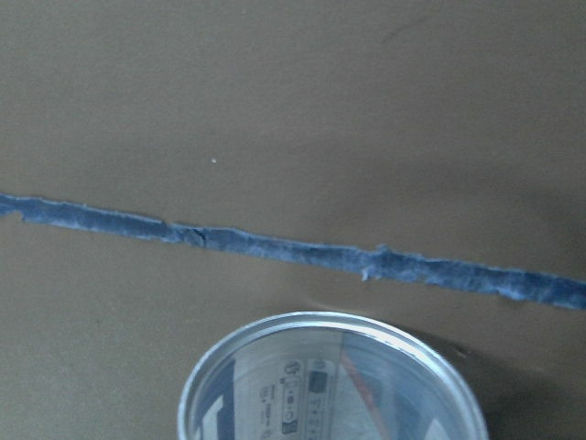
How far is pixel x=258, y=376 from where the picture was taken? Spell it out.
fourteen centimetres
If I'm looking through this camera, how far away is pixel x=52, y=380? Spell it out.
eighteen centimetres
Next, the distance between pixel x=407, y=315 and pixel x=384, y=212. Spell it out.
four centimetres
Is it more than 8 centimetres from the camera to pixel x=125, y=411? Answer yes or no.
yes
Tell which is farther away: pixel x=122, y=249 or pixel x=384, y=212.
pixel x=122, y=249
